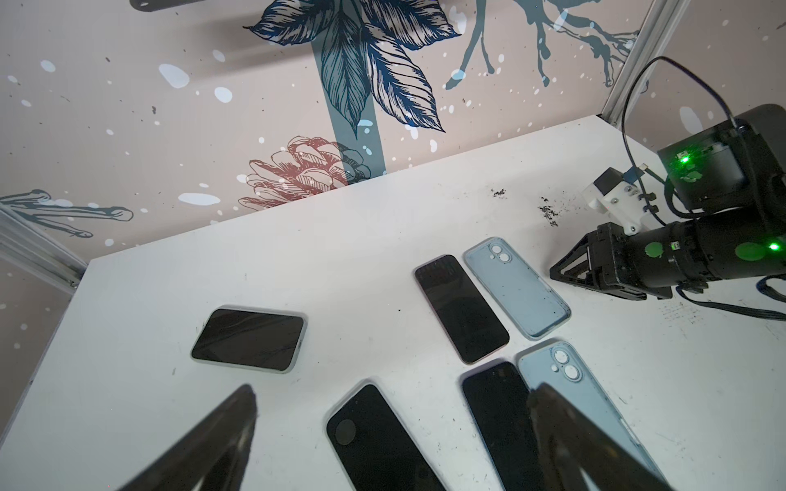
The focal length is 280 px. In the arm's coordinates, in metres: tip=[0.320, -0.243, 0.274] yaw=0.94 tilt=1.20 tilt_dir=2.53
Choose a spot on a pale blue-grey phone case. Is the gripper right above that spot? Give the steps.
Pale blue-grey phone case: pixel (536, 309)
Where the gripper would land: (408, 466)
Gap right in the picture ≈ 0.183 m
Gap up in the picture ≈ 0.158 m
Picture right, in the arm's axes = (cos(yaw), sin(yaw)) = (cos(0.94), sin(0.94)) = (0.590, 0.808)
Picture up, in the arm's axes = (-sin(yaw), cos(yaw)) = (-0.808, 0.590)
Move = gap right × picture right + gap up × picture up = 0.183 × (0.590, 0.808) + 0.158 × (-0.808, 0.590) = (-0.020, 0.241) m
Target = tip + move = (0.320, -0.243) + (-0.020, 0.241) = (0.300, -0.002) m
Distance to move = √((-0.020)² + 0.241²) = 0.242 m
Lined up (within 0.02 m)? 0.242 ≥ 0.02, so no
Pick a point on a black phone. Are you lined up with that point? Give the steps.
Black phone: pixel (244, 338)
Where the gripper would land: (408, 466)
Gap right in the picture ≈ -0.223 m
Gap up in the picture ≈ 0.136 m
Picture right, in the arm's axes = (cos(yaw), sin(yaw)) = (cos(0.94), sin(0.94)) = (0.590, 0.808)
Picture up, in the arm's axes = (-sin(yaw), cos(yaw)) = (-0.808, 0.590)
Move = gap right × picture right + gap up × picture up = -0.223 × (0.590, 0.808) + 0.136 × (-0.808, 0.590) = (-0.241, -0.100) m
Target = tip + move = (0.320, -0.243) + (-0.241, -0.100) = (0.079, -0.343) m
Distance to move = √((-0.241)² + (-0.100)²) = 0.261 m
Lined up (within 0.02 m)? 0.261 ≥ 0.02, so no
